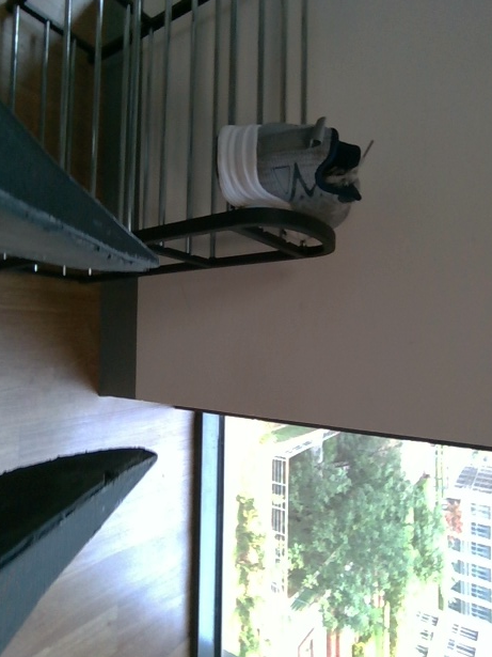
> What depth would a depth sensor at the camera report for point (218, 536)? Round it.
About 49 inches.
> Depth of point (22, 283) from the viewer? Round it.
About 31 inches.
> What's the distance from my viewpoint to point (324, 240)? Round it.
About 20 inches.
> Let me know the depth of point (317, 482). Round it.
About 42 inches.
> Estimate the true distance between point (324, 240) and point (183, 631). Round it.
About 46 inches.
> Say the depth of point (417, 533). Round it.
About 36 inches.
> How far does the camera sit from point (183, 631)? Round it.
About 46 inches.
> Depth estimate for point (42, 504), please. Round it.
About 3 inches.
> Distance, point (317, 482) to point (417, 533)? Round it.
About 10 inches.
